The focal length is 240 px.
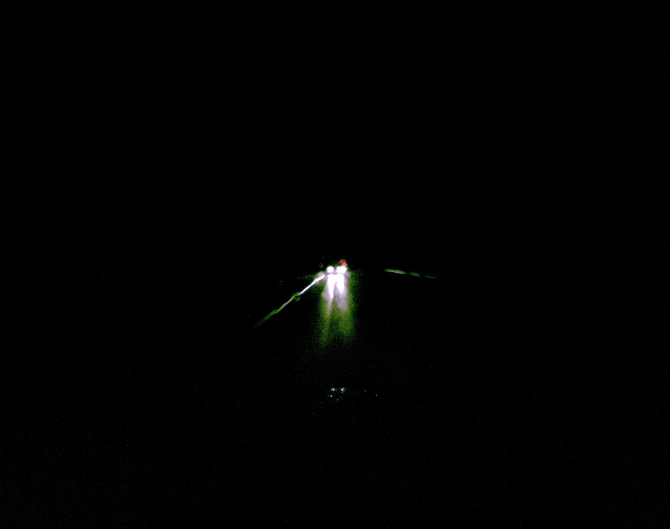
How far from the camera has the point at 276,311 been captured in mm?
8416

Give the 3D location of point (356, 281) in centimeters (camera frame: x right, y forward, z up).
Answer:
(180, 2074, -131)

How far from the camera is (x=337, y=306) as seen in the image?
963 centimetres

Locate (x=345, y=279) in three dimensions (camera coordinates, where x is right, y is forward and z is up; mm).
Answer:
(988, 25434, -1282)

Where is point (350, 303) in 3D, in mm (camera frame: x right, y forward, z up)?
(634, 10199, -1559)

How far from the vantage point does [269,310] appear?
315 inches

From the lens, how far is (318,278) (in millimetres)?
26745

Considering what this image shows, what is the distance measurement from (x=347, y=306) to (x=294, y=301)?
3219mm

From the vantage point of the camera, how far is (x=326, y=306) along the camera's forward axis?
950 cm

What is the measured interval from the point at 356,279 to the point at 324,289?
810 centimetres

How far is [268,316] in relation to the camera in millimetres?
7417

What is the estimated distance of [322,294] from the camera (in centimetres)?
1376

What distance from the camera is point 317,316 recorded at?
778 cm

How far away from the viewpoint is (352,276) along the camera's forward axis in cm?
2841
